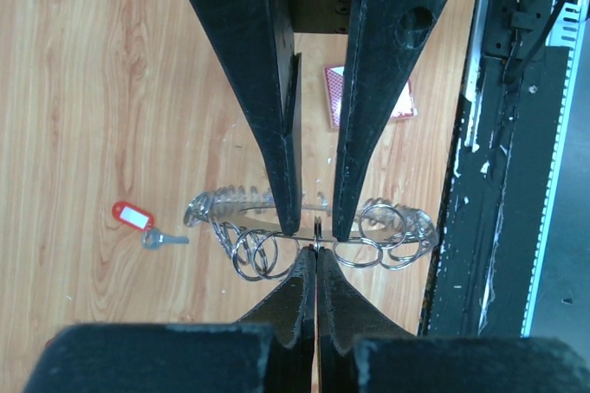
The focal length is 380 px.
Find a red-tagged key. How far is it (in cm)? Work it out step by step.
Location: (128, 214)
Edges: (114, 207), (153, 225)
Span in the image = sqrt((153 - 114)^2 + (225 - 207)^2) = 43 px
Real span ≈ 4.8 cm
Distance = focal length * real span / span in the image = 380 * 4.8 / 43 = 42.4 cm
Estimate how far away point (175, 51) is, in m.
0.408
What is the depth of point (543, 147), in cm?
44.1
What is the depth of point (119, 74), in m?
0.406
